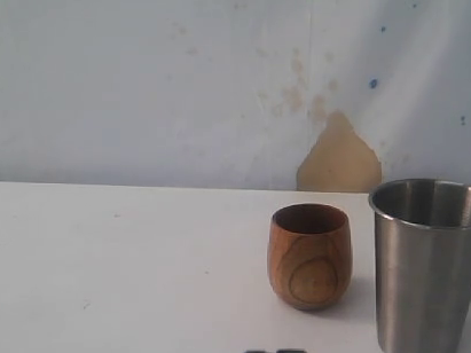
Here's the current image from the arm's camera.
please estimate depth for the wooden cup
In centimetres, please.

about 46.0 cm

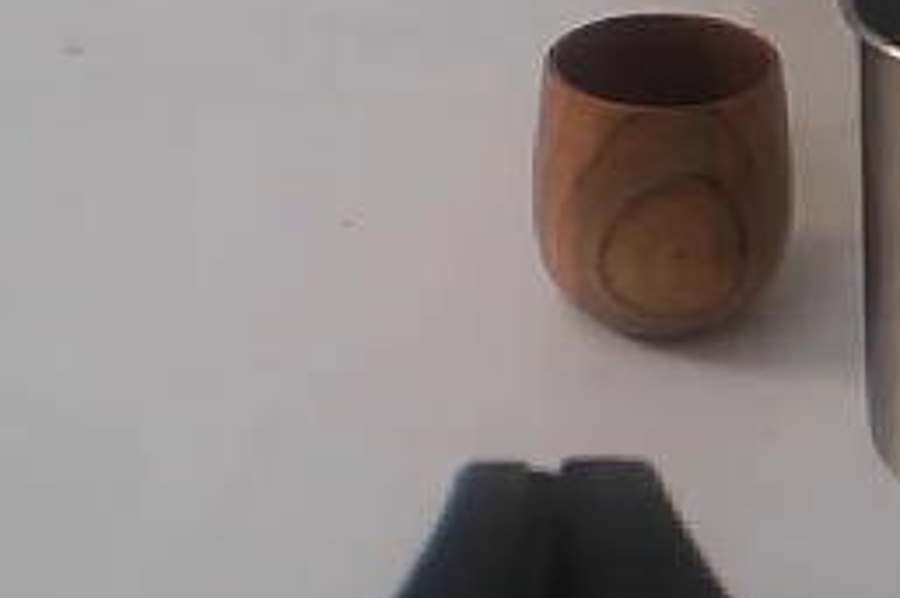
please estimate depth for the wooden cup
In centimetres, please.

about 45.9 cm

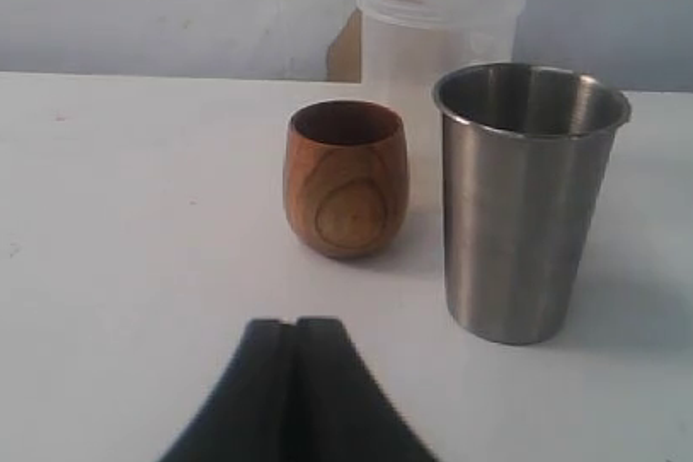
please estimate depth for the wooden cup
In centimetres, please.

about 45.9 cm

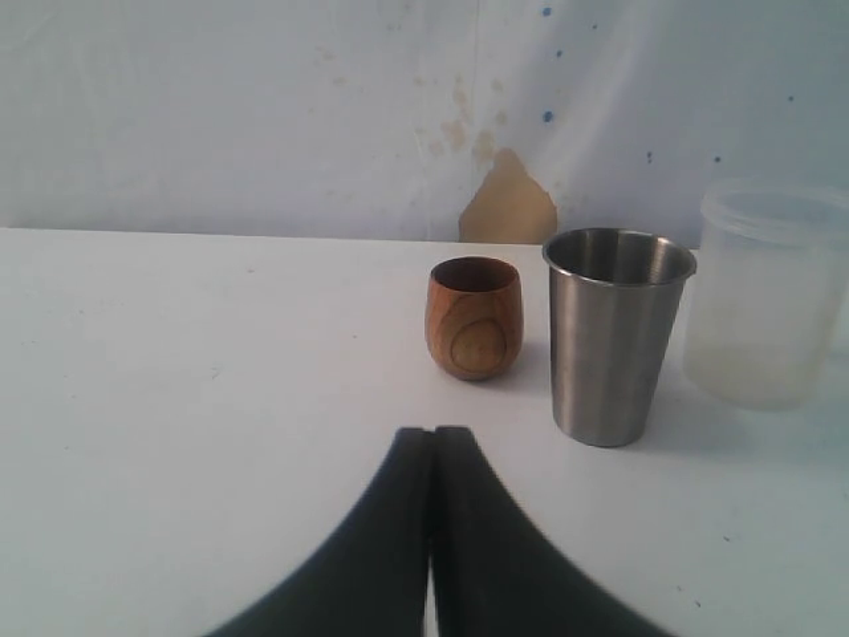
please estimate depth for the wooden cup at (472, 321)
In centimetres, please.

about 46.0 cm

